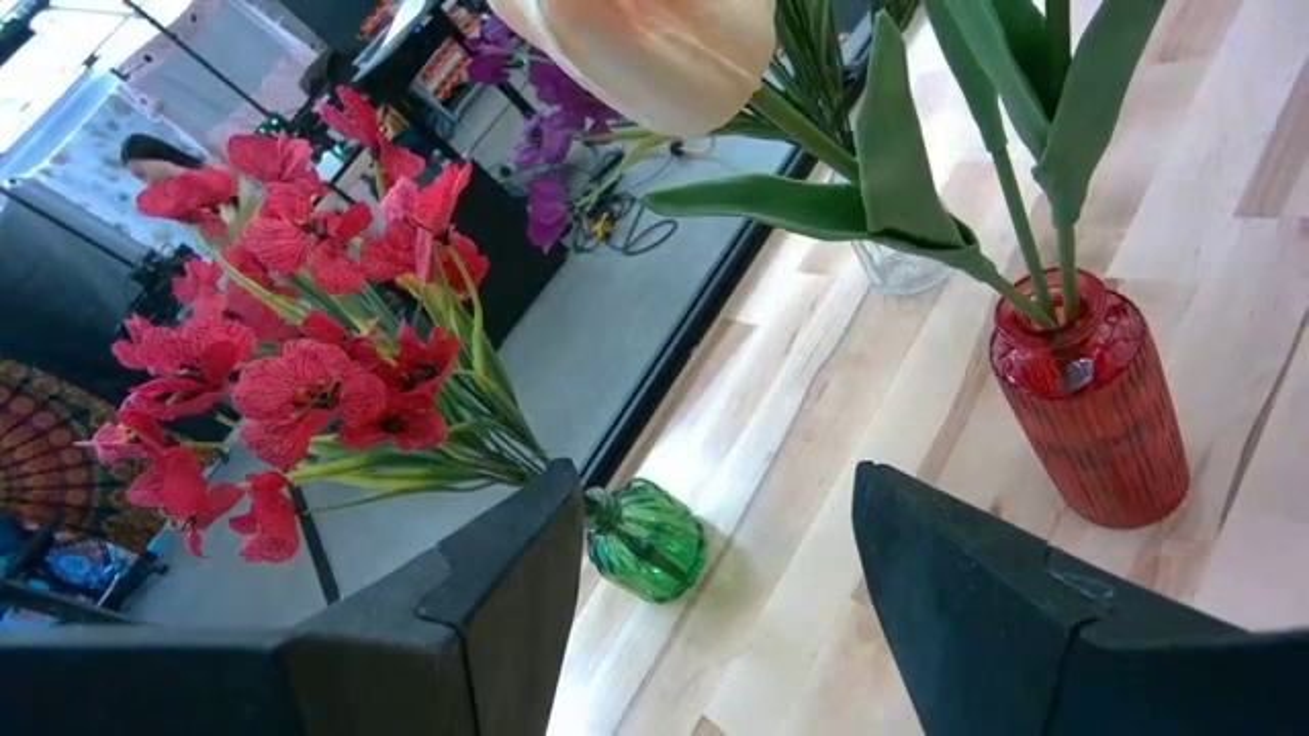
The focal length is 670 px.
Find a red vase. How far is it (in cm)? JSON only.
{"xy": [1078, 371], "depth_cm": 22.8}
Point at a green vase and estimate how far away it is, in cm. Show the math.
Position in the image: (643, 528)
Opposite edges: (643, 479), (648, 599)
Size in the image = sqrt((648 - 643)^2 + (599 - 479)^2) = 120 px
True size ≈ 7.6 cm
Distance = focal length * true size / size in the image = 670 * 7.6 / 120 = 42.4 cm
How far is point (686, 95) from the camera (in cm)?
10.2
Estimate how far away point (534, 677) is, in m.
0.079
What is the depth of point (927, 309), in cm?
43.1
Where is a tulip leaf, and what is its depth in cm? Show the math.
Position in the image: (903, 201)
Opposite edges: (855, 148), (921, 129)
Size in the image = sqrt((921 - 855)^2 + (148 - 129)^2) = 69 px
True size ≈ 1.5 cm
Distance = focal length * true size / size in the image = 670 * 1.5 / 69 = 14.6 cm
